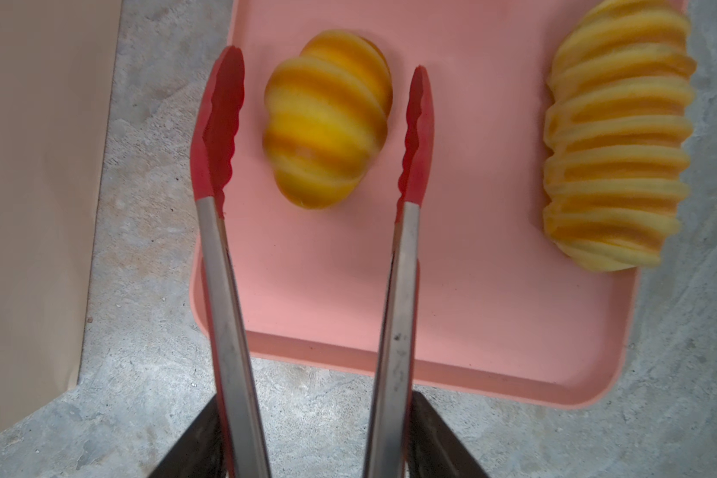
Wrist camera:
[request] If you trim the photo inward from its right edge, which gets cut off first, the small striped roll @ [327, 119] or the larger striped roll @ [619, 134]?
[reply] the larger striped roll
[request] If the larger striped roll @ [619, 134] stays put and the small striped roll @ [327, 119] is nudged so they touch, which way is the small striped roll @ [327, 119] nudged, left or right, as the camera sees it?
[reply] right
